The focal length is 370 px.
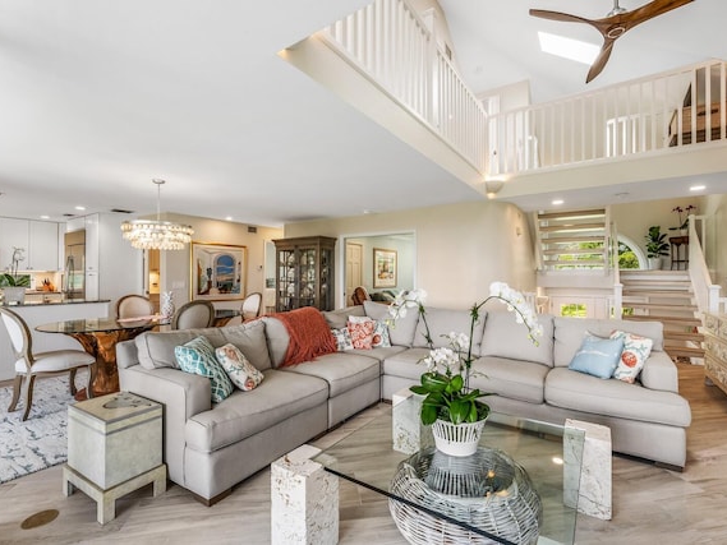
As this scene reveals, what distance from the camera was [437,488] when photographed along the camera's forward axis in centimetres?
156

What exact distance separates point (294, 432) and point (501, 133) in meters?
4.77

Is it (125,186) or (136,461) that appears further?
(125,186)

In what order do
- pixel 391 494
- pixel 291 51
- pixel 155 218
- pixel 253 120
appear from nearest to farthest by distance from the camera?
pixel 391 494, pixel 291 51, pixel 253 120, pixel 155 218

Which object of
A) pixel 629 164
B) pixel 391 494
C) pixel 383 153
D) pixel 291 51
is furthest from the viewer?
pixel 629 164

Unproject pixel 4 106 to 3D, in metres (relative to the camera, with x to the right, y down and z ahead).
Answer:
(-2.10, -0.97, 2.20)

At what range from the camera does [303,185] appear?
4.12m

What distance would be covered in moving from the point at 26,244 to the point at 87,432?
6761 millimetres

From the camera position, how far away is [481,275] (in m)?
5.08

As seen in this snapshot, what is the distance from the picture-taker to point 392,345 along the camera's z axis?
160 inches

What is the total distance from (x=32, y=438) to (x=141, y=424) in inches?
60.3

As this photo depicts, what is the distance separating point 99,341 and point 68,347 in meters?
1.93

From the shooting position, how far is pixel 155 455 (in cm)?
214

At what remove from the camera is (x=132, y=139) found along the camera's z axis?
2.73 m

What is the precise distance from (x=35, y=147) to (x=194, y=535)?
119 inches

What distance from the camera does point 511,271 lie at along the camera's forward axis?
17.7 feet

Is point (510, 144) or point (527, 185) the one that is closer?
point (527, 185)

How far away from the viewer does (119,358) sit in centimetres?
251

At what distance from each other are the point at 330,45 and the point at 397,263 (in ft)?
25.1

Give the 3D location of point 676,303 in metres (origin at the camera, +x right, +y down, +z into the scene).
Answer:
(5.13, 0.50, 5.83)

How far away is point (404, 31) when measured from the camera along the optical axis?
10.00 ft

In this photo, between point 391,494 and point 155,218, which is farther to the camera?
point 155,218

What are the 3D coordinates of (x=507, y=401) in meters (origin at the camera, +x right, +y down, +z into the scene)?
(1.17, 1.05, 2.93)
